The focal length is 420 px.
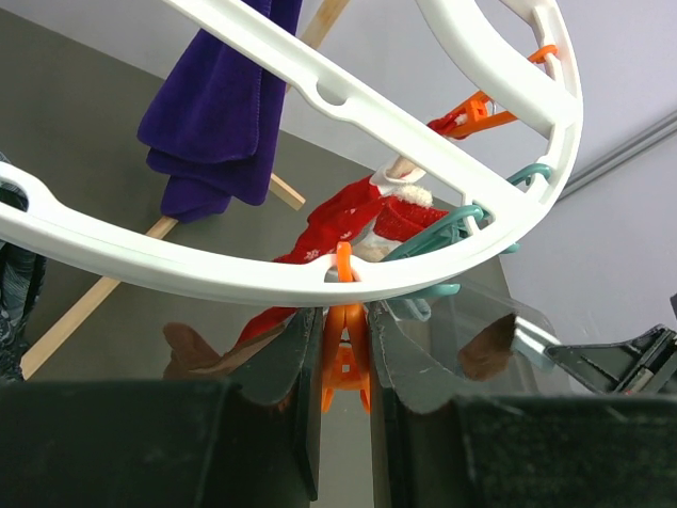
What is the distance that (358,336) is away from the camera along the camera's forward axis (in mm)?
127

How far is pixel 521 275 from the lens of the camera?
105.3cm

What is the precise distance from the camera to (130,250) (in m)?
0.09

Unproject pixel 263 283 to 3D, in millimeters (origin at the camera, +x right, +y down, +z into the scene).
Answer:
(-18, 7, 98)

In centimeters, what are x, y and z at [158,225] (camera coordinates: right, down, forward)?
(-23.7, -3.7, 54.7)

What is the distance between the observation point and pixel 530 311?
97.4cm

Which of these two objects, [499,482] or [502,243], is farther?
[502,243]

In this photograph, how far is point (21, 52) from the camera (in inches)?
22.21

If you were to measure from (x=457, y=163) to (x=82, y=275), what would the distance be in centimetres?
46.2

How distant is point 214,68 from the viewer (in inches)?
13.74

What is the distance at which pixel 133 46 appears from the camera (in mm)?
641

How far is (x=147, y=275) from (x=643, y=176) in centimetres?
103.6

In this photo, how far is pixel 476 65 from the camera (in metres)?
0.18

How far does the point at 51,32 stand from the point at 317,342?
73.2 centimetres

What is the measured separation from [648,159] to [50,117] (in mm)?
1067

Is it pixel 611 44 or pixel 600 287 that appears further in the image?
pixel 600 287

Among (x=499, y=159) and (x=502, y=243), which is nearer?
(x=502, y=243)

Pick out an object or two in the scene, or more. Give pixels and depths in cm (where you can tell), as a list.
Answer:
- long purple sock [215, 116]: 37.7 cm
- teal clip [445, 226]: 14.9 cm
- red Santa sock [338, 226]
- orange clip [348, 366]: 13.3 cm
